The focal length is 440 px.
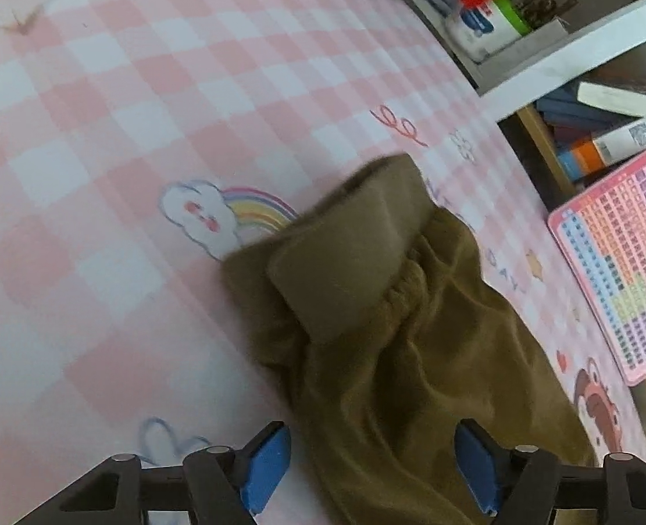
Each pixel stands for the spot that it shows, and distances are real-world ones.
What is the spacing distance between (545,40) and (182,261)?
1.848 feet

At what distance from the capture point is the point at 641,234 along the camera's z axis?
0.46 m

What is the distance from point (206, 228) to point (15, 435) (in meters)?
0.11

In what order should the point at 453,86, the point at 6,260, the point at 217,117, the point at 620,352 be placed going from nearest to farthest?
the point at 6,260 < the point at 217,117 < the point at 453,86 < the point at 620,352

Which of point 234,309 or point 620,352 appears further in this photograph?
point 620,352

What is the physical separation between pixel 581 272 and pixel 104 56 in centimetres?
54.9

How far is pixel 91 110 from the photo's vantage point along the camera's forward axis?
161 millimetres

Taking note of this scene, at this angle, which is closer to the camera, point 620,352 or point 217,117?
point 217,117

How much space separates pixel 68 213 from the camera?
0.461ft

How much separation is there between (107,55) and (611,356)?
2.153ft

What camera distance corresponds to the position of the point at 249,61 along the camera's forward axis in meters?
0.24

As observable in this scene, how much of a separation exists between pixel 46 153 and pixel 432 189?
0.849 ft

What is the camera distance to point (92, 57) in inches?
6.68

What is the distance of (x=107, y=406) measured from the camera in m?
0.12

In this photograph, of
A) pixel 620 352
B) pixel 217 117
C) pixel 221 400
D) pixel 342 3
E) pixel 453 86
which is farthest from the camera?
pixel 620 352

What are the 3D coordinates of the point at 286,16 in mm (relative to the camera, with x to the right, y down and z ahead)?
(-32, -185, 288)

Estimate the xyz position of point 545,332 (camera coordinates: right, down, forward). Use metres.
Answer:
(0.206, 0.061, 0.363)

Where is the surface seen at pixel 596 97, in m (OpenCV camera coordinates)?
(0.309, -0.207, 0.413)

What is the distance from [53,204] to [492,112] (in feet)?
1.69

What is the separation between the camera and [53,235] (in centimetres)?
13.4

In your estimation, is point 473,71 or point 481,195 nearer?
point 481,195

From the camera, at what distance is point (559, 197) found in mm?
524

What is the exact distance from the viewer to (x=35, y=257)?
127mm
